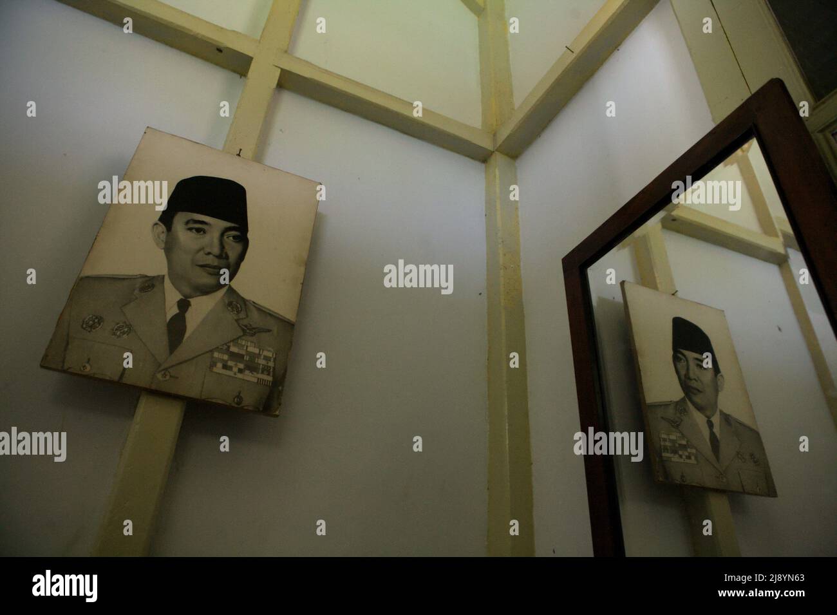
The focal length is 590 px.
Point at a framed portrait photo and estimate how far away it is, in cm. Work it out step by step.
Location: (192, 279)
Endpoints: (139, 386), (250, 161)
Size in the image = sqrt((250 - 139)^2 + (386 - 161)^2) = 251 px
Physical size ≈ 54.0 cm
Depth = focal length * physical size / size in the image = 590 * 54.0 / 251 = 126.9 cm
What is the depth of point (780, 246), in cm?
90.5
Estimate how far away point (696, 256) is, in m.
1.055
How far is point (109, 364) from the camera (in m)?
1.111
